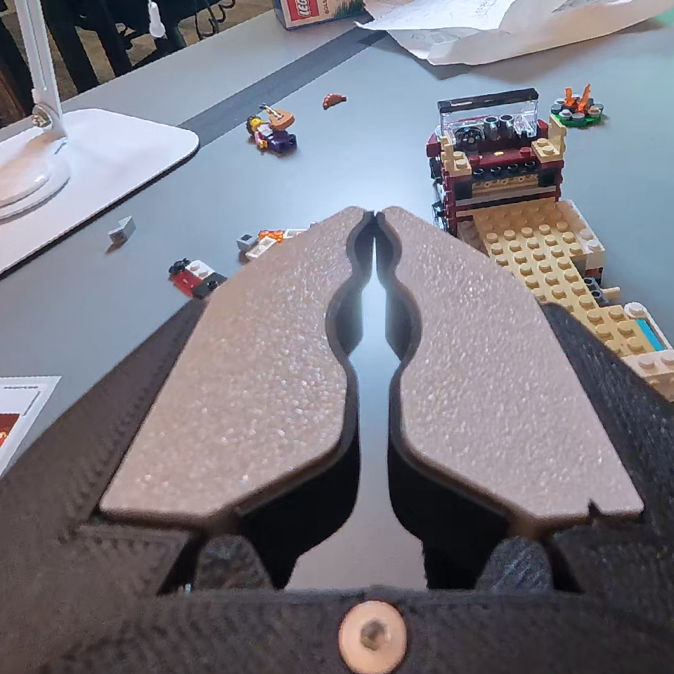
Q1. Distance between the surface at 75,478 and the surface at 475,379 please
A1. 52 millimeters.

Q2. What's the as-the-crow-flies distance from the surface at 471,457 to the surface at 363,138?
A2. 333 millimeters.

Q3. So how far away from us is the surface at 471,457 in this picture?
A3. 72 millimeters.

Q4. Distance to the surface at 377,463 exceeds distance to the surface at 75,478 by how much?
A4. 134 millimeters.

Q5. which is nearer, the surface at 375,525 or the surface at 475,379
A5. The surface at 475,379.

